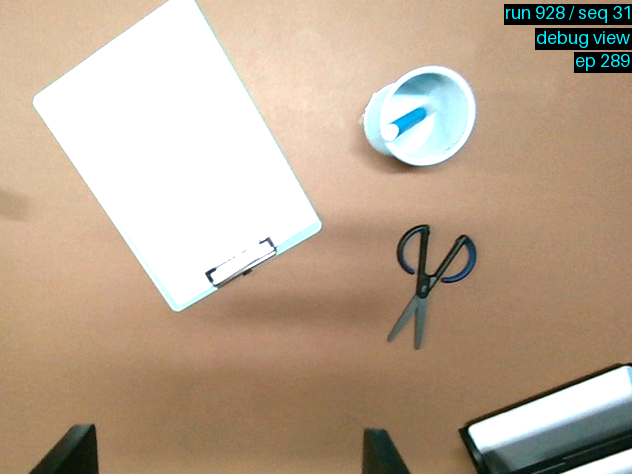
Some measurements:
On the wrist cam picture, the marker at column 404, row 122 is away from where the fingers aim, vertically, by 0.177 m up.
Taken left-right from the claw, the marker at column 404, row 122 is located 0.153 m to the right.
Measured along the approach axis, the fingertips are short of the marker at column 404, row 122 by 0.305 m.
